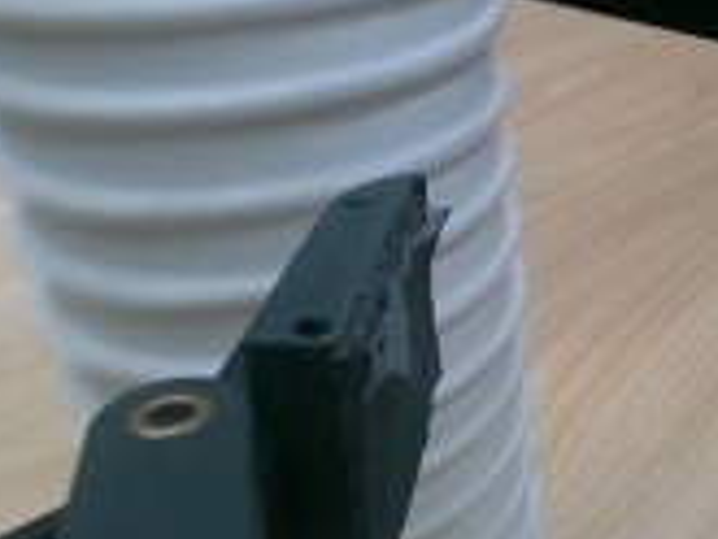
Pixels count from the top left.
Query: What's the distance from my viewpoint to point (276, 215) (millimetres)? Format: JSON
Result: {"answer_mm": 139}
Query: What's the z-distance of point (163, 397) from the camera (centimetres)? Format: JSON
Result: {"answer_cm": 7.5}
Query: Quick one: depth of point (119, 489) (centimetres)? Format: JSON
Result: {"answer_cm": 6.6}
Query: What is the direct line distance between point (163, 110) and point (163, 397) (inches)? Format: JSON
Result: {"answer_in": 2.5}
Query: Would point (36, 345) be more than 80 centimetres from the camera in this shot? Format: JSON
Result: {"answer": false}
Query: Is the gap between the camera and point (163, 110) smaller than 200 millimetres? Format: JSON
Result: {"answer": true}
